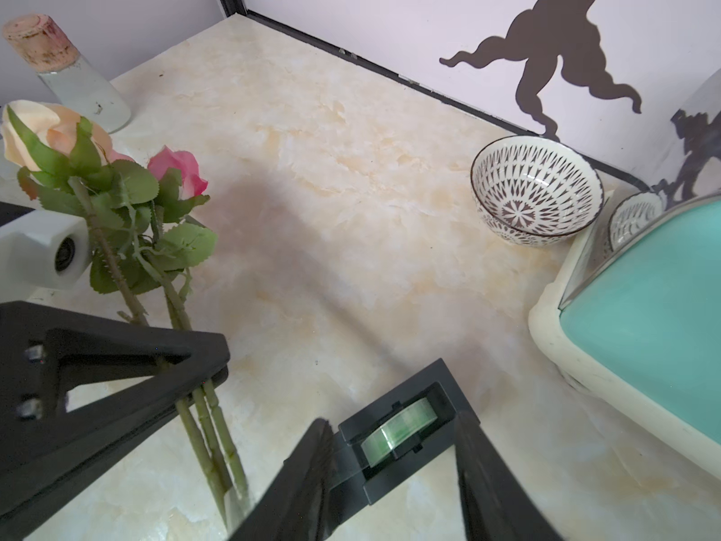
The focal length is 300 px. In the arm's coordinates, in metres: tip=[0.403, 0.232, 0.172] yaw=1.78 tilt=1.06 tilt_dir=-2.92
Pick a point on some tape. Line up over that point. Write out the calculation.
Tape: at (402, 429)
Where the gripper would land: (396, 454)
Error right in the image ≈ 0.003 m
Error up in the image ≈ 0.012 m
Image right, in the arm's axes = (cos(yaw), sin(yaw)) = (cos(1.78), sin(1.78)) = (-0.208, 0.978)
Image up, in the arm's axes = (-sin(yaw), cos(yaw)) = (-0.978, -0.208)
Move = error right × image right + error up × image up = 0.003 × (-0.208, 0.978) + 0.012 × (-0.978, -0.208) = (-0.012, 0.000) m
Target = tip + move = (0.403, 0.232) + (-0.012, 0.000) = (0.391, 0.232) m
Distance to move = √((-0.012)² + 0.000²) = 0.012 m
Lined up before the move (within 0.02 m)? 0.012 < 0.02, so yes
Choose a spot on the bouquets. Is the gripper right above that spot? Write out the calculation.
Bouquets: at (125, 201)
Where the gripper would land: (396, 454)
Error right in the image ≈ -0.181 m
Error up in the image ≈ 0.130 m
Image right, in the arm's axes = (cos(yaw), sin(yaw)) = (cos(1.78), sin(1.78)) = (-0.208, 0.978)
Image up, in the arm's axes = (-sin(yaw), cos(yaw)) = (-0.978, -0.208)
Move = error right × image right + error up × image up = -0.181 × (-0.208, 0.978) + 0.130 × (-0.978, -0.208) = (-0.089, -0.204) m
Target = tip + move = (0.403, 0.232) + (-0.089, -0.204) = (0.314, 0.028) m
Distance to move = √((-0.089)² + (-0.204)²) = 0.223 m
Lined up (within 0.02 m)? 0.223 ≥ 0.02, so no
